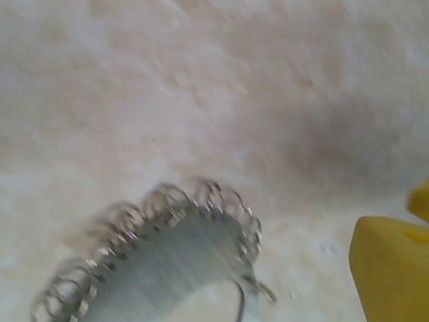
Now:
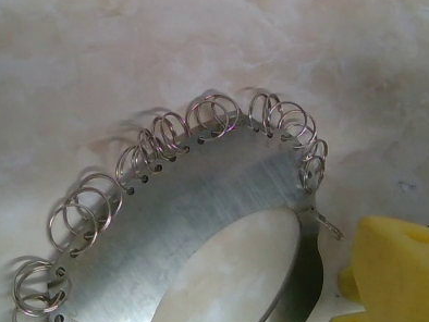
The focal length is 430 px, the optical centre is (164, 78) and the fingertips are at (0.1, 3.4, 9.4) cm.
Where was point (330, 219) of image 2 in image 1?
[267, 286]
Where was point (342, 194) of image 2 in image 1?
[275, 262]
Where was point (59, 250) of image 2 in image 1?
out of view
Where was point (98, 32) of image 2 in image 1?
[68, 142]
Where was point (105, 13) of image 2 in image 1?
[73, 126]
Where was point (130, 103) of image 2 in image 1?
[96, 201]
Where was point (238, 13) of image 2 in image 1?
[183, 114]
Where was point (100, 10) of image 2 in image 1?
[69, 124]
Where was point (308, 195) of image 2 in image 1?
[247, 266]
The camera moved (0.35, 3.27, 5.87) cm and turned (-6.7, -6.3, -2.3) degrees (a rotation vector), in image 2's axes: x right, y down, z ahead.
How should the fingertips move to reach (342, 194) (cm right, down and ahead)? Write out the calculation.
Same point in image 1: (275, 262)
Lens distortion: small
With the camera's turn undone = (275, 262) rotated by (6.7, 6.3, 2.3) degrees = (315, 215)
Disparity in x = 315 - 342 = -27 px
Pixels from centre = 315 - 164 = 151 px
Depth = (focal length * move right - pixels from centre * move ahead) / disparity = (430 * 0.35 - 151 * 5.87) / (-27) = (150.5 - 886.37) / (-27) = -735.87 / (-27) = 27.3 cm
Right of the camera = (x - centre x) * depth / focal length = (342 - 164) * 27.3 / 430 = 11.3 cm
Down from the camera = (y - centre y) * depth / focal length = (194 - 78) * 27.3 / 430 = 7.4 cm
From the fingertips = (right, down, depth) - fingertips = (11.3, 7.4, 27.3) - (0.1, 3.4, 9.4) = (11.2, 4.0, 17.9) cm
Between the fingers? no
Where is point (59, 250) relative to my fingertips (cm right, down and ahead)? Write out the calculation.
Same point in image 1: out of view, so can't triangulate
Depth ~ 19.6 cm
Right of the camera = (x - centre x) * depth / focal length = (59 - 164) * 19.6 / 430 = -4.8 cm
Down from the camera = (y - centre y) * depth / focal length = (250 - 78) * 19.6 / 430 = 7.8 cm
From the fingertips = (right, down, depth) - fingertips = (-4.8, 7.8, 19.6) - (0.1, 3.4, 9.4) = (-4.9, 4.4, 10.2) cm
Between the fingers? no
